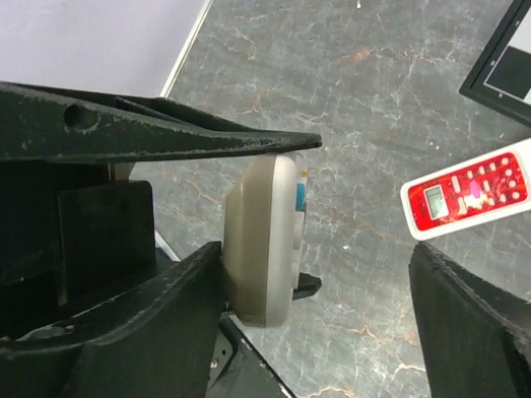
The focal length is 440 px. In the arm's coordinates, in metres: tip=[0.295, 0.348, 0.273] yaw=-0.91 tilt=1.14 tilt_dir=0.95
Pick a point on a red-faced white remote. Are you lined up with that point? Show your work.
Red-faced white remote: at (513, 181)
Spot straight below the gripper: (317, 249)
Gap right in the picture ≈ 0.026 m
Gap up in the picture ≈ 0.065 m
Picture right, in the arm's axes = (cos(yaw), sin(yaw)) = (cos(-0.91), sin(-0.91)) = (0.614, -0.790)
Picture up, in the arm's axes = (-sin(yaw), cos(yaw)) = (0.790, 0.614)
Move = gap right × picture right + gap up × picture up = 0.026 × (0.614, -0.790) + 0.065 × (0.790, 0.614) = (0.067, 0.019) m
New position = tip + move = (0.295, 0.348) + (0.067, 0.019) = (0.362, 0.367) m
Length of the move = √(0.067² + 0.019²) = 0.070 m
Lined up (within 0.02 m)? 0.070 ≥ 0.02, so no
